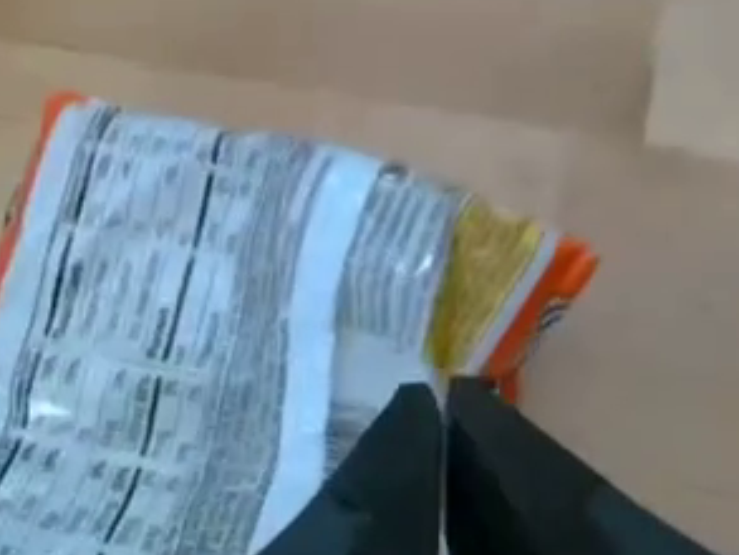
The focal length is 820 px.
**What's the distance to pixel (626, 23) from the camera position? (Unit: centimetres) A rough figure will do. Tell me briefly.**
It's 17 centimeters away.

**Next: pixel (523, 467) or pixel (104, 89), which is closer to the camera? Tell me briefly.**
The nearer one is pixel (523, 467).

**Can you tell how far pixel (427, 372) is from the camera? (Unit: centimetres) A rough figure will do. Tell me briefly.**
Close to 14 centimeters.

**How far back from the lens is pixel (293, 170)? (Unit: centimetres) A rough figure will do. Tell me briefly.**
14 centimeters.

**Quick sanity check: pixel (361, 104) more than 30 centimeters out from the camera? Reply YES or NO.**
NO

**i need the depth for pixel (520, 39)
(Unit: centimetres) A rough figure will do. Tell me briefly.**
17 centimeters.

